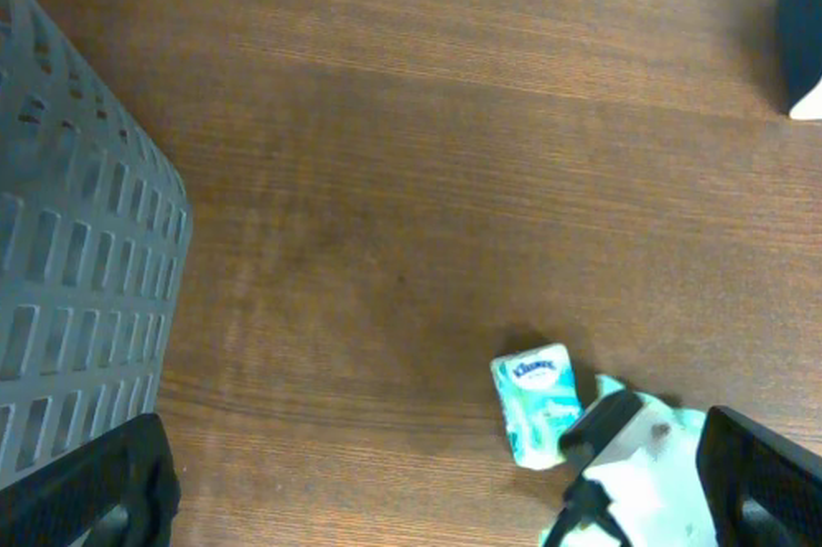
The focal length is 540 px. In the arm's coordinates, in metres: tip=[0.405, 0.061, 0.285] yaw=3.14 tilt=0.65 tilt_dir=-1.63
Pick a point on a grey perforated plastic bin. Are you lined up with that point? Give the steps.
Grey perforated plastic bin: pixel (50, 211)
Where the gripper would land if lowered straight down: (419, 376)
Gap right in the image ≈ -0.151 m
Gap up in the image ≈ 0.071 m
Image right, in the arm's axes = (cos(yaw), sin(yaw)) = (cos(3.14), sin(3.14)) = (-1.000, 0.002)
Image up, in the arm's axes = (-sin(yaw), cos(yaw)) = (-0.002, -1.000)
Move = gap right × image right + gap up × image up = -0.151 × (-1.000, 0.002) + 0.071 × (-0.002, -1.000) = (0.151, -0.071) m
Goal = tip + move = (0.405, 0.061) + (0.151, -0.071) = (0.556, -0.010) m
Distance to move = √(0.151² + (-0.071)²) = 0.167 m
Lined up (within 0.02 m)? 0.167 ≥ 0.02, so no
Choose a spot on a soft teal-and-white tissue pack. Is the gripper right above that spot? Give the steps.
Soft teal-and-white tissue pack: pixel (532, 374)
Where the gripper would land if lowered straight down: (419, 376)
Gap right in the image ≈ 0.076 m
Gap up in the image ≈ 0.002 m
Image right, in the arm's axes = (cos(yaw), sin(yaw)) = (cos(3.14), sin(3.14)) = (-1.000, 0.002)
Image up, in the arm's axes = (-sin(yaw), cos(yaw)) = (-0.002, -1.000)
Move = gap right × image right + gap up × image up = 0.076 × (-1.000, 0.002) + 0.002 × (-0.002, -1.000) = (-0.076, -0.002) m
Goal = tip + move = (0.405, 0.061) + (-0.076, -0.002) = (0.329, 0.059) m
Distance to move = √((-0.076)² + (-0.002)²) = 0.076 m
Lined up (within 0.02 m)? 0.076 ≥ 0.02, so no
